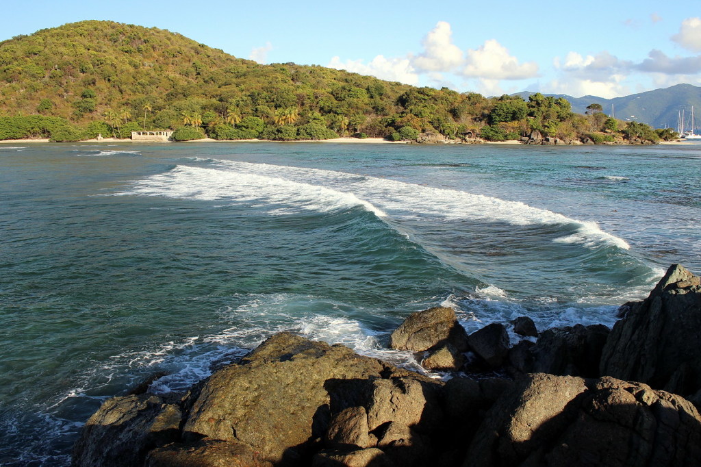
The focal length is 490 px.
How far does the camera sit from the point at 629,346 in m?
6.56

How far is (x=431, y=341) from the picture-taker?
8.26 meters

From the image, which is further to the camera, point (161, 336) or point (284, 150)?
point (284, 150)

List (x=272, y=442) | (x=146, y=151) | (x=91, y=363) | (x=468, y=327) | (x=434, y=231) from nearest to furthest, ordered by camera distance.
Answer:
1. (x=272, y=442)
2. (x=91, y=363)
3. (x=468, y=327)
4. (x=434, y=231)
5. (x=146, y=151)

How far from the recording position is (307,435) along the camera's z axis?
5.40 m

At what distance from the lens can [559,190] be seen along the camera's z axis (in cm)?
2919

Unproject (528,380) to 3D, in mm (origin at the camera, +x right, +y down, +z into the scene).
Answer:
(1769, 1462, 4871)

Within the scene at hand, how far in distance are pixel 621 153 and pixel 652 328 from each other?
74.2 metres

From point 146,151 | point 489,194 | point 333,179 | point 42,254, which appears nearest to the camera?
point 42,254

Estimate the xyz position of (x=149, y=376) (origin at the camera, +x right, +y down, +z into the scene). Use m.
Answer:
(-3.06, 2.17, 7.45)

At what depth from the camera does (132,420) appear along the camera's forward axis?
5.53 meters

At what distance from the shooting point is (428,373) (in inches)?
298

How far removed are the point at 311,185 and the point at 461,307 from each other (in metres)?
19.9

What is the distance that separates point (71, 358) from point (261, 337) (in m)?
3.13

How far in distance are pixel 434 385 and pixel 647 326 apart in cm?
313

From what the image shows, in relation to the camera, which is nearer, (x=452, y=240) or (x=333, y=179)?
(x=452, y=240)

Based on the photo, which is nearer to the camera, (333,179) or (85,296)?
(85,296)

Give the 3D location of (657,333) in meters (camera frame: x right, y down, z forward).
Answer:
(4.04, 1.32, 6.43)

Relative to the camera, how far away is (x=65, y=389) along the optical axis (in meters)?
7.20

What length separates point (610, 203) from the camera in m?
24.2

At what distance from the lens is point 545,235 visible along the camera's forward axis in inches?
647

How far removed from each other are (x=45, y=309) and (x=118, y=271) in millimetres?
2559

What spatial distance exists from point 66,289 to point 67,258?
2.80 m
